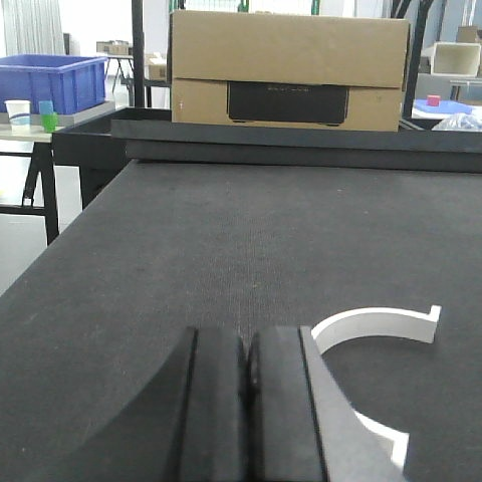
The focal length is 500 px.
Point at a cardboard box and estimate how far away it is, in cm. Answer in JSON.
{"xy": [281, 70], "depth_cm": 100.0}
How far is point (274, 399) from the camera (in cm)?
8.6
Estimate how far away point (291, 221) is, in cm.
71.2
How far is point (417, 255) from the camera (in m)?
0.609
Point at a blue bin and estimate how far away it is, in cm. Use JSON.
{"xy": [69, 80], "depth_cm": 160.1}
